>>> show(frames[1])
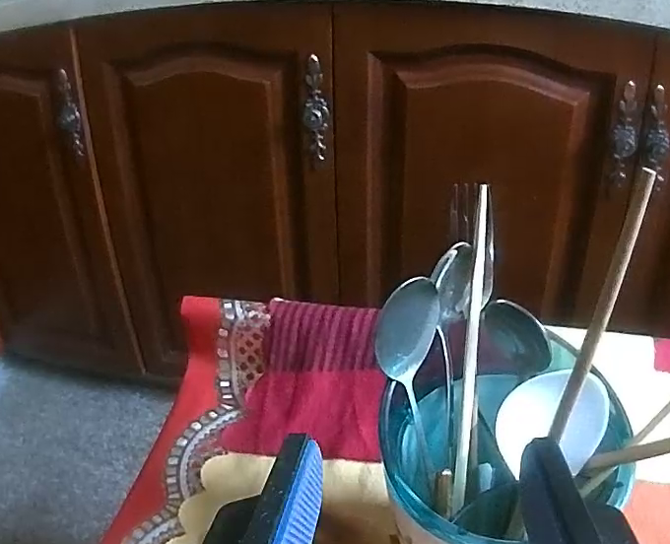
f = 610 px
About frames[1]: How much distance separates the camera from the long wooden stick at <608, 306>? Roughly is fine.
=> about 0.20m
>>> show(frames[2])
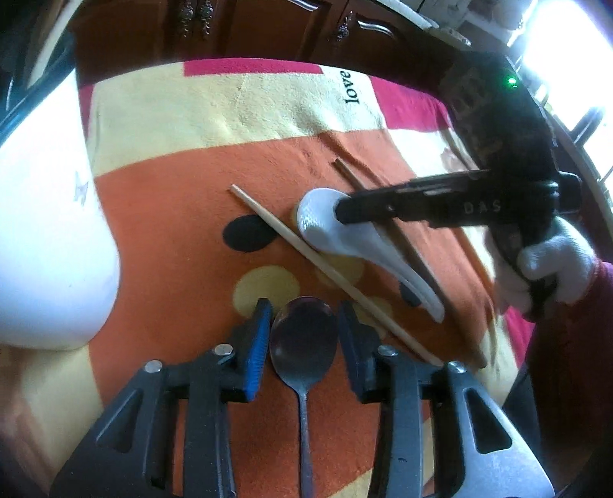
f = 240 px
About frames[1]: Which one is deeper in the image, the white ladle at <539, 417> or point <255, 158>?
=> point <255, 158>
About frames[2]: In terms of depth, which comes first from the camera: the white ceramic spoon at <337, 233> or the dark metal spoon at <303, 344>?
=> the dark metal spoon
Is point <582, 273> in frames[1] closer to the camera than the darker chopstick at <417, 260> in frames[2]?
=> no
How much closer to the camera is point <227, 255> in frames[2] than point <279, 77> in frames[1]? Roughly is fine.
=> 0.63m
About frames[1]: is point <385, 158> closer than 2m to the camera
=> yes
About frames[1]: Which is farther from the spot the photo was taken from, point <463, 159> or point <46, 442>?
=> point <46, 442>
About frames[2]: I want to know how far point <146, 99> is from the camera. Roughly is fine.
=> about 0.14m
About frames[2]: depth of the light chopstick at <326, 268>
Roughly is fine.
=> about 0.15m
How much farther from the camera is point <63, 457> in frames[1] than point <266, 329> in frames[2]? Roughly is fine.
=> 0.96m
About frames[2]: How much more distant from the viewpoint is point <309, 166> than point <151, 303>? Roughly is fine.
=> about 0.09m
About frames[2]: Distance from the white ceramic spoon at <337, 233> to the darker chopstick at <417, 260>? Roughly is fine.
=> about 0.08m
